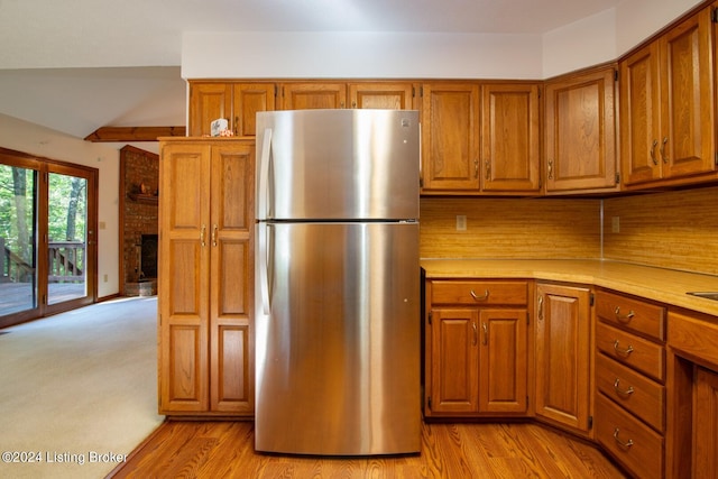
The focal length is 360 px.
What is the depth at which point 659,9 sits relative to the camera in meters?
1.79

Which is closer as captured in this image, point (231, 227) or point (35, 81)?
point (231, 227)

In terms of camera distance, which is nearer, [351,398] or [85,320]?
[351,398]

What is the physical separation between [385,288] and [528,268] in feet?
3.13

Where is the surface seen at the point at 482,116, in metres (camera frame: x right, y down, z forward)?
(0.80, -0.80, 2.32)

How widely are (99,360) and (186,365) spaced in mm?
1681

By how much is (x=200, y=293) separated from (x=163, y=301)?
222mm

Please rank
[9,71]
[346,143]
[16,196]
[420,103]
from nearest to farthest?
1. [346,143]
2. [420,103]
3. [9,71]
4. [16,196]

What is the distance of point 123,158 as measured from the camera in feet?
19.4

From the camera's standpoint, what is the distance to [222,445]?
189 cm

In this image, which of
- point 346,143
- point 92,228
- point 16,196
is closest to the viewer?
point 346,143

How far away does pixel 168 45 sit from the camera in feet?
8.26

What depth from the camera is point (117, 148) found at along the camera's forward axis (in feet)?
19.0

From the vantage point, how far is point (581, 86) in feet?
7.22

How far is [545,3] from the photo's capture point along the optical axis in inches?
80.1

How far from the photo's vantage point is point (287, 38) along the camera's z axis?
7.70 ft

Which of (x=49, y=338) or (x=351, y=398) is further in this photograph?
(x=49, y=338)

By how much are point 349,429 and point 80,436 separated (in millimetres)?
1493

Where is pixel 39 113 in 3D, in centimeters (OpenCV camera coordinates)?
(-374, -147, 420)

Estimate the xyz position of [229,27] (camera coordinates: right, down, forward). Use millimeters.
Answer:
(-827, -1353, 2291)

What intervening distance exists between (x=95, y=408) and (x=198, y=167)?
1.67 metres

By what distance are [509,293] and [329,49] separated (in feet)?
6.18

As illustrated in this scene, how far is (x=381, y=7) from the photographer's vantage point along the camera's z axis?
2064 mm
